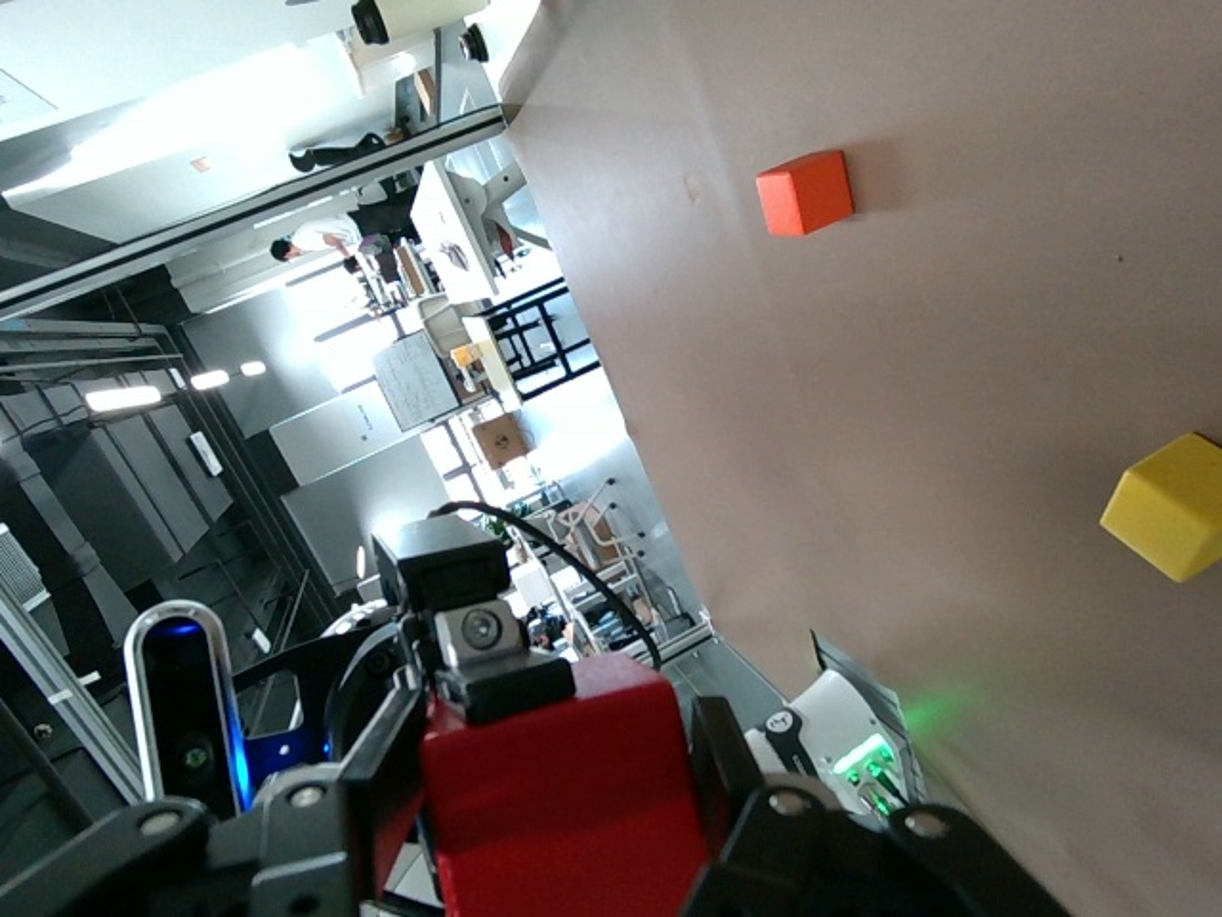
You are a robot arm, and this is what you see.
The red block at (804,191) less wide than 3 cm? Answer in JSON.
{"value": false}
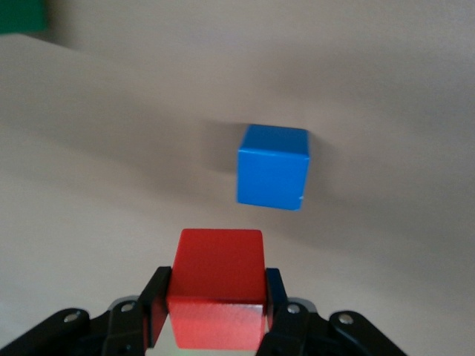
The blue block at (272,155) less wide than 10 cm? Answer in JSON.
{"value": true}
